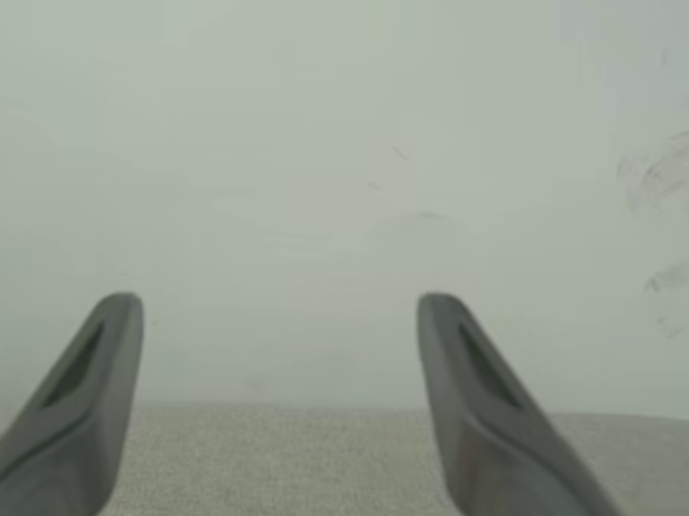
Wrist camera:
Point to a plain pale wall. If it isn't there, say "not visible".
Answer:
(278, 56)
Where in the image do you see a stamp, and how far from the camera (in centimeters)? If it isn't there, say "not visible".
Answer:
not visible
